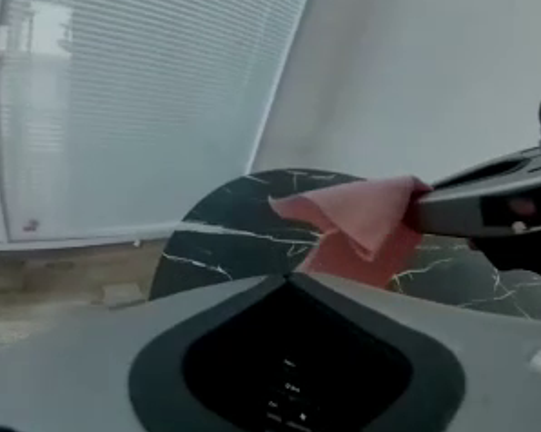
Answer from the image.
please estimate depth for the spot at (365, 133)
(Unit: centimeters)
Roughly 113.9 centimeters
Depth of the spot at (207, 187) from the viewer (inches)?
Roughly 51.5 inches
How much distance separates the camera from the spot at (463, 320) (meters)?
Roughly 0.070 meters
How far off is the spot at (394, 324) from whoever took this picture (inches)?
Roughly 2.9 inches
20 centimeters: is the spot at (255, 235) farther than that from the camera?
Yep
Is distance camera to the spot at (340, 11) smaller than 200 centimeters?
Yep
